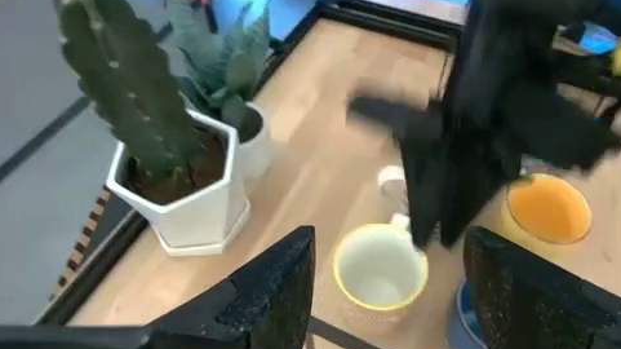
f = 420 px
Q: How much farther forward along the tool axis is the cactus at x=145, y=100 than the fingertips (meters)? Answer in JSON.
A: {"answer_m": 0.252}
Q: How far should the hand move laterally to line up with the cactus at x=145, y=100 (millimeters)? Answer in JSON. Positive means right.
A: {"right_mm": -183}
